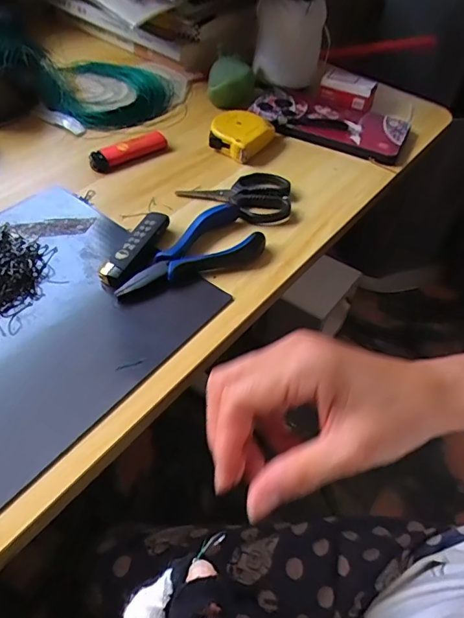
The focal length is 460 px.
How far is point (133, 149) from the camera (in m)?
0.433
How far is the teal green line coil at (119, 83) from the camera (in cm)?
50.7
